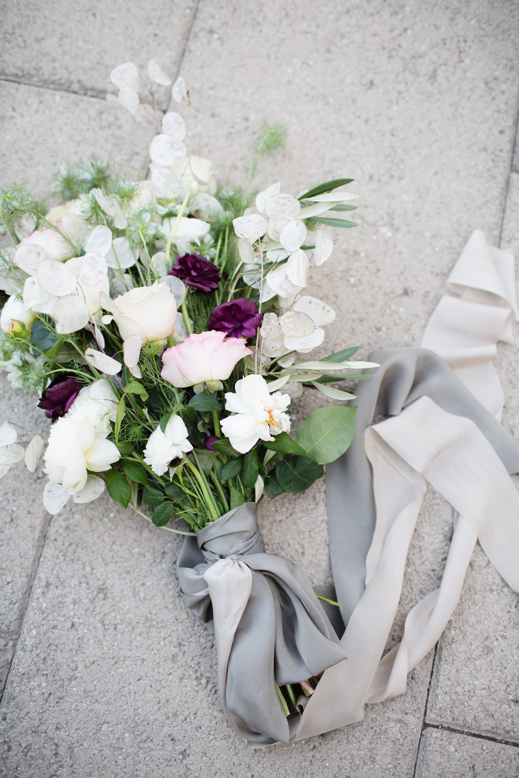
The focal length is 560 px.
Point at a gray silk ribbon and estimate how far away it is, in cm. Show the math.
Position in the image: (256, 622)
Edge pixels: (223, 517), (291, 740)
Apparent size = sqrt((291 - 223)^2 + (740 - 517)^2) = 233 px
Real size: about 22.0 cm
Depth = focal length * real size / apparent size = 560 * 22.0 / 233 = 52.9 cm
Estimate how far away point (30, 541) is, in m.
0.62
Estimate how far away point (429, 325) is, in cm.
67.9
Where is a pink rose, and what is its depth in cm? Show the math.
Position in the image: (202, 359)
Edge pixels: (162, 371), (245, 345)
Apparent size = sqrt((245 - 162)^2 + (371 - 345)^2) = 87 px
Real size: about 7.0 cm
Depth = focal length * real size / apparent size = 560 * 7.0 / 87 = 45.1 cm
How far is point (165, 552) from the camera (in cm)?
61.7
